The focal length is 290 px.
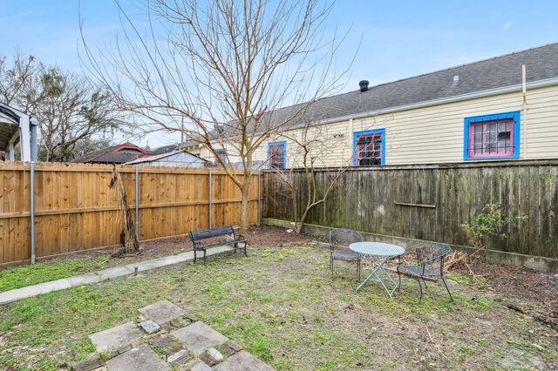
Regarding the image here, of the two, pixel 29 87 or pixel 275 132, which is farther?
pixel 29 87

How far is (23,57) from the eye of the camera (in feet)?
55.8

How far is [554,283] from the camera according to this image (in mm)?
4734

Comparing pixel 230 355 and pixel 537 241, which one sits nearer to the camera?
pixel 230 355

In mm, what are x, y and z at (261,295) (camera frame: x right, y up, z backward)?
(-260, -1607, -4227)

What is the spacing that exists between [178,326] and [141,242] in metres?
4.54

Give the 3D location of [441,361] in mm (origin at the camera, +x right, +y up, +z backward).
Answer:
(1548, -1681, -2762)

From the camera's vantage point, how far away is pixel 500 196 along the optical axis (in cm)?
568

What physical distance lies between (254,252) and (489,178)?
5198 millimetres

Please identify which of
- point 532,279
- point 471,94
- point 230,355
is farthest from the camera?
point 471,94

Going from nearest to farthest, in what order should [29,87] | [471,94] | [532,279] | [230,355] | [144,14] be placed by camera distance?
[230,355] → [532,279] → [144,14] → [471,94] → [29,87]

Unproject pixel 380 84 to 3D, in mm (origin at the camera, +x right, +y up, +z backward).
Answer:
(4364, 4364, -12461)

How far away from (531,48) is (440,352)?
35.7ft

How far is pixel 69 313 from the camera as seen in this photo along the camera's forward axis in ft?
11.9

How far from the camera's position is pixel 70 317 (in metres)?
3.52

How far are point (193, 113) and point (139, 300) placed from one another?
15.0ft

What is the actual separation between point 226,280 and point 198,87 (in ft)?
15.1

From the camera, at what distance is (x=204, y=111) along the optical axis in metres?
7.29

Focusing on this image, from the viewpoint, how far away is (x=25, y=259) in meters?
5.61

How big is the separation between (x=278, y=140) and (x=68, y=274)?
9.17 meters

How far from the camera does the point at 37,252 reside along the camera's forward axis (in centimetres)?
574

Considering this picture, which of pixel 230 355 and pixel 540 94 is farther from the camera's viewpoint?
pixel 540 94

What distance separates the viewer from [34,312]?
363 centimetres
